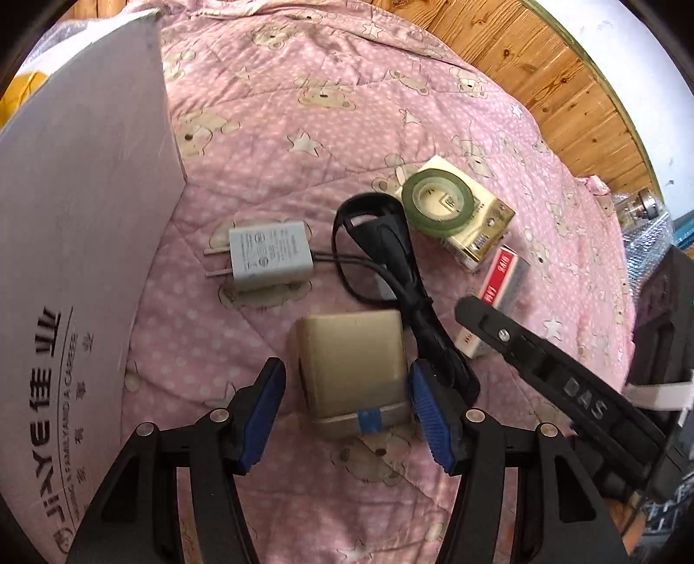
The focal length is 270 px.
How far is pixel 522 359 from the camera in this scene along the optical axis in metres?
0.103

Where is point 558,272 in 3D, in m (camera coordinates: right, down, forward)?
(0.256, -0.027, 0.249)

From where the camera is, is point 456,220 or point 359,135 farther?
point 359,135

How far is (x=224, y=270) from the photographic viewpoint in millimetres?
140

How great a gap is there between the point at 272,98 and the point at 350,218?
0.149 m

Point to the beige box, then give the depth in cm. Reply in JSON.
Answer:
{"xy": [353, 364], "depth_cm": 11.4}

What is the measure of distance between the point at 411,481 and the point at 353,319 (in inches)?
4.76

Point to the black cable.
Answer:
[390, 260]

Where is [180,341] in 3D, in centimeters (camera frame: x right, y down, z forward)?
(-9.0, 2.5, 12.2)

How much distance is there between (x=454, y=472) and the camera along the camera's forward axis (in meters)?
0.061

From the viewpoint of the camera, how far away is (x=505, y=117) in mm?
292

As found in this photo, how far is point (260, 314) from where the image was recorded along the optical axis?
14.1 centimetres

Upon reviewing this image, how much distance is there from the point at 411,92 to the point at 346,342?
294 millimetres

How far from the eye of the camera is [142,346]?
0.370ft

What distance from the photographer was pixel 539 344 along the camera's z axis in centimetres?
9.5

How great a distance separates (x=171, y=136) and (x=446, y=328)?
208 mm

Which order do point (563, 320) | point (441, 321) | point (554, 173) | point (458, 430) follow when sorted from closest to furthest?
point (458, 430) < point (441, 321) < point (563, 320) < point (554, 173)

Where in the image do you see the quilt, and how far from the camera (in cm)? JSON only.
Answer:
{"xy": [303, 130], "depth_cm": 18.4}

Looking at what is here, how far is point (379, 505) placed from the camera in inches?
5.09

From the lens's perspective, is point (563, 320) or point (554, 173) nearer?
point (563, 320)
